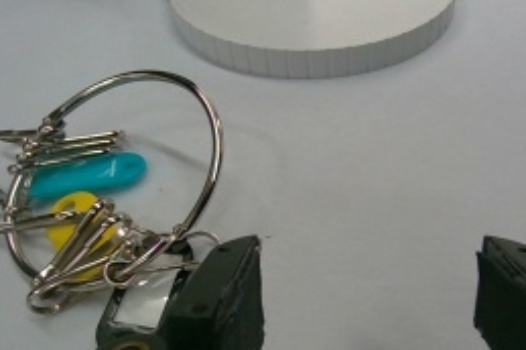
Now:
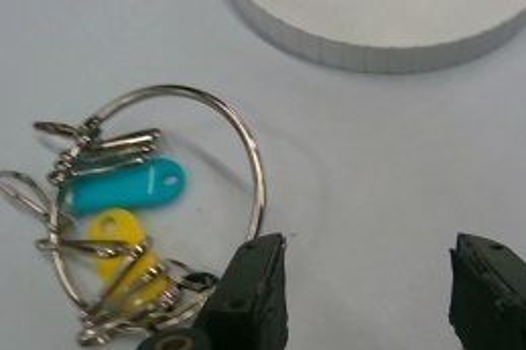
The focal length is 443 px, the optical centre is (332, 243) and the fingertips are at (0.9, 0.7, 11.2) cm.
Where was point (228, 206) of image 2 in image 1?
[190, 185]
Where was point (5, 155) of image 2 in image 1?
out of view
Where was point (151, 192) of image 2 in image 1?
[112, 174]
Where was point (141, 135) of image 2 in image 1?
[103, 132]
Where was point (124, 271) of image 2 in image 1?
[81, 229]
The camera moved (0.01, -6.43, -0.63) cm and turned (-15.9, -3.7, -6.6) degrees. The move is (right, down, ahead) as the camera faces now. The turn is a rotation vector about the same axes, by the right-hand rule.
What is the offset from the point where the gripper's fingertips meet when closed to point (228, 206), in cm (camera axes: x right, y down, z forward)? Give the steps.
Same point in image 1: (190, 185)
Lens distortion: small
With the camera's turn undone = (190, 185) rotated by (15.9, 3.7, 6.6) degrees = (226, 38)
Disparity in y = 38 - 206 = -168 px
Pixels from centre = 38 - 243 = -205 px
Depth = (focal length * move down - pixels from centre * move ahead) / disparity = (443 * (-6.43) - (-205) * (-0.63)) / (-168) = (-2848.49 - 129.15) / (-168) = -2977.64 / (-168) = 17.7 cm
Right of the camera = (x - centre x) * depth / focal length = (228 - 332) * 17.7 / 443 = -4.2 cm
Down from the camera = (y - centre y) * depth / focal length = (206 - 243) * 17.7 / 443 = -1.5 cm
From the fingertips = (right, down, depth) - fingertips = (-4.2, -1.5, 17.7) - (0.9, 0.7, 11.2) = (-5.1, -2.2, 6.5) cm
If I closed now, would that point be between the fingertips? no
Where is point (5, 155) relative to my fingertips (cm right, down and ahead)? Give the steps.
Same point in image 1: out of view, so can't triangulate
Depth ~ 18.4 cm
Right of the camera = (x - centre x) * depth / focal length = (5 - 332) * 18.4 / 443 = -13.6 cm
Down from the camera = (y - centre y) * depth / focal length = (155 - 243) * 18.4 / 443 = -3.7 cm
From the fingertips = (right, down, depth) - fingertips = (-13.6, -3.7, 18.4) - (0.9, 0.7, 11.2) = (-14.5, -4.4, 7.2) cm
If I closed now, would that point be between the fingertips? no
